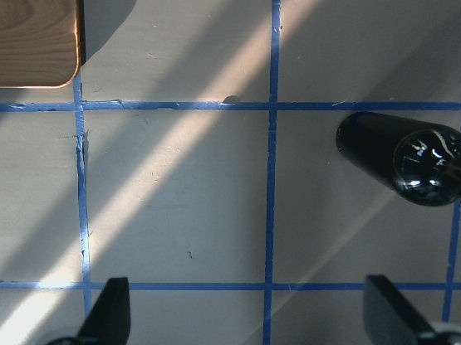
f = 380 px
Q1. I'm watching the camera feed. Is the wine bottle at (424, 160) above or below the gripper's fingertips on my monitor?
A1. In the camera image, the wine bottle at (424, 160) is above the gripper's fingertips.

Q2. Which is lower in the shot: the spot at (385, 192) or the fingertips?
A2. The fingertips are lower in the shot.

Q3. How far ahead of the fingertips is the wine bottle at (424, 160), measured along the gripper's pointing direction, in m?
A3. 0.15 m along the approach axis.

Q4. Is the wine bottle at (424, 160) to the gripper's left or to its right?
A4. Right, judging by the image.

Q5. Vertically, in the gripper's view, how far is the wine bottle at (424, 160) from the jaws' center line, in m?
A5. About 0.03 m up.

